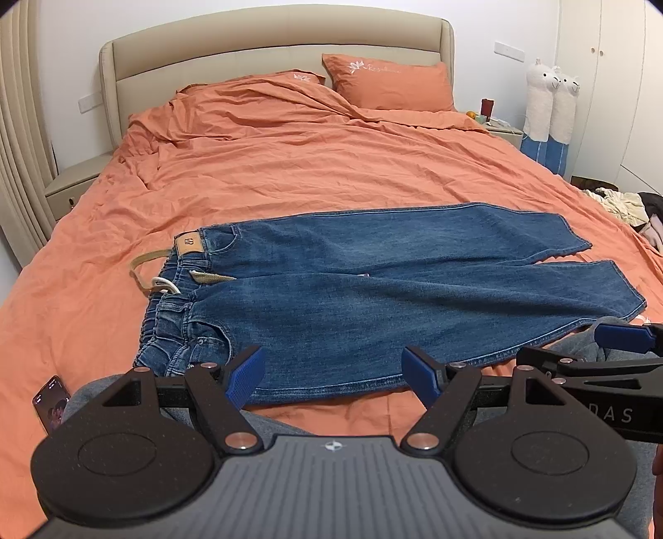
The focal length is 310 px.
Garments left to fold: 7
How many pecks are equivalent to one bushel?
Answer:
Four pecks
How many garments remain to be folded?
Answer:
7 garments
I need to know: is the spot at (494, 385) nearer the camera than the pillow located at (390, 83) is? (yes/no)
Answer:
yes
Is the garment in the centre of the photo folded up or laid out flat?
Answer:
Laid out flat
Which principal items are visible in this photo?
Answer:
The photo shows a bed with orange bedding, blue jeans, a pillow, a phone, nightstands, a curtain, two long plush toys and a black gripper.
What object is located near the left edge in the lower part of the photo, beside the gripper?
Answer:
A smartphone
